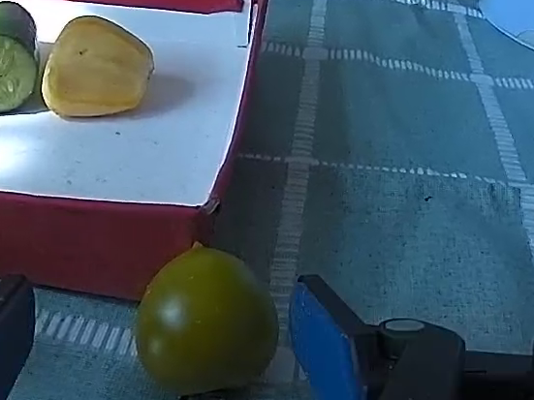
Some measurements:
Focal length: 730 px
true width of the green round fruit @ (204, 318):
3.3 centimeters.
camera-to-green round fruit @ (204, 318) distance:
16.1 centimeters.
